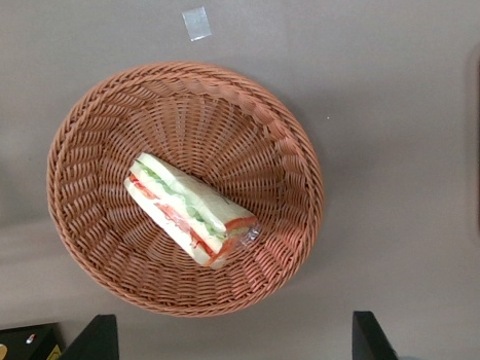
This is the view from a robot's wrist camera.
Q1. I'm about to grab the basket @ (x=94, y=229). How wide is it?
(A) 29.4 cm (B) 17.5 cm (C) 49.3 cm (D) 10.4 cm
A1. A

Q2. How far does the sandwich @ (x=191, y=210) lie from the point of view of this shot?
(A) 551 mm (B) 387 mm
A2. B

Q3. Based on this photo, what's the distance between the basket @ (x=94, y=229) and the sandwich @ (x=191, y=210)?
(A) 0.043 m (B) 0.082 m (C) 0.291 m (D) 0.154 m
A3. D

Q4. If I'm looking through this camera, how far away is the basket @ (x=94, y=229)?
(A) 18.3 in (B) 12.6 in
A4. A

